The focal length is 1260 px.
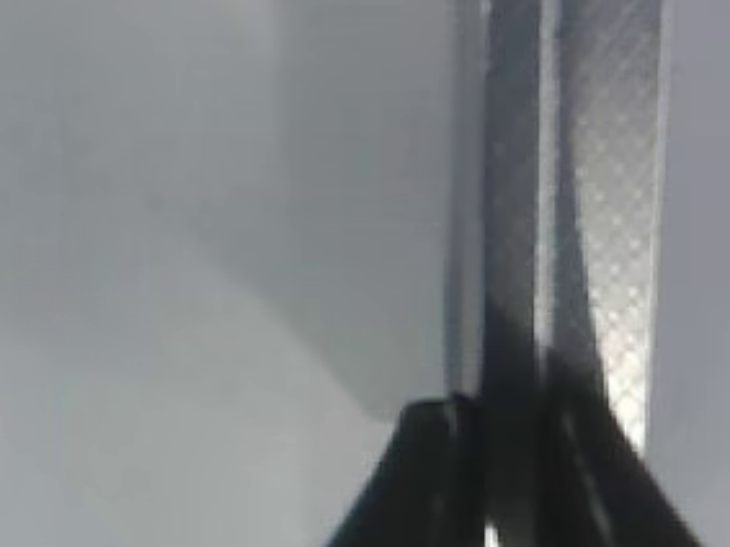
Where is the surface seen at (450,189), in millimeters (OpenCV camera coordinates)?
(9, -9, 130)

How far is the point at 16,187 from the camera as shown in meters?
0.133

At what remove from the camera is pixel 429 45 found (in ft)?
0.404

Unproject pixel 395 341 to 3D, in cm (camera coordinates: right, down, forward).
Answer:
(0.3, 0.7, 13.9)

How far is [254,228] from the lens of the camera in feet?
0.438

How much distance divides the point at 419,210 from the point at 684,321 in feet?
0.101

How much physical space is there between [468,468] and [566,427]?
0.010 metres

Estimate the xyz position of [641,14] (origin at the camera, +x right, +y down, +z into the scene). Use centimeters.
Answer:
(2.6, -2.4, 11.6)

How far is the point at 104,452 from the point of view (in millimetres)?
146

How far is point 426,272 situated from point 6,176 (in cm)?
4.4

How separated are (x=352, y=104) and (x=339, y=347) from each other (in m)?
0.028

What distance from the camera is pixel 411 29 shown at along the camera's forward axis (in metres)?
0.122

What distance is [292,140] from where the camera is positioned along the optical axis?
0.422ft

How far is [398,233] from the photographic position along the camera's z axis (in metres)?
0.133

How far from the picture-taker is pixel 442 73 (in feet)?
0.409

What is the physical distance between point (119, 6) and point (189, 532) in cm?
6.0

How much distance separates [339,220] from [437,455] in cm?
3.7

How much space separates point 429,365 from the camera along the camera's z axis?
0.140 metres
